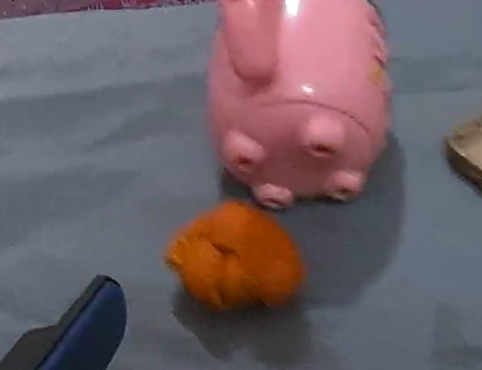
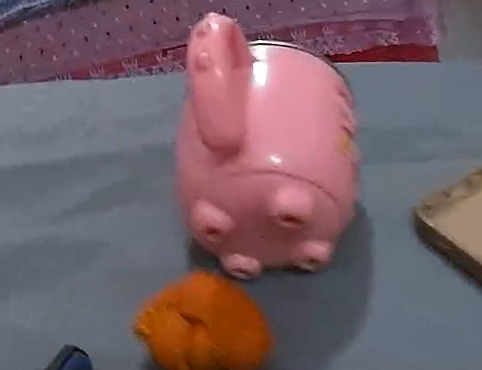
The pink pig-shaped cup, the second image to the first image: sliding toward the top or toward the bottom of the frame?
toward the top

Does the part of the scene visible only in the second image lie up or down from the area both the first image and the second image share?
up

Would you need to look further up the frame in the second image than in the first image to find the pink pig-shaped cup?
no

